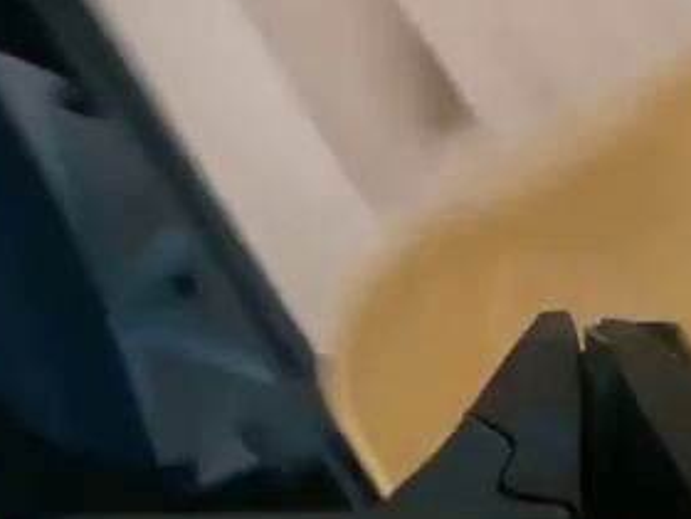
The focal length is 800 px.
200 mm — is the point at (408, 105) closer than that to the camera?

Nope.

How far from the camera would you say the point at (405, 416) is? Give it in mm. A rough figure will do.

204 mm.

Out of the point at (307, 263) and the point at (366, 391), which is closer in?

The point at (366, 391).

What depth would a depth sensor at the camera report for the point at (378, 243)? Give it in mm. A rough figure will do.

270 mm.

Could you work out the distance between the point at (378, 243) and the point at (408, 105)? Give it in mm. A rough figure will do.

47 mm.

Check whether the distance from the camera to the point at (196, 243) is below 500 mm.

Yep.

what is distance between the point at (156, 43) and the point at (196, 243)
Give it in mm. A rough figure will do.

72 mm.

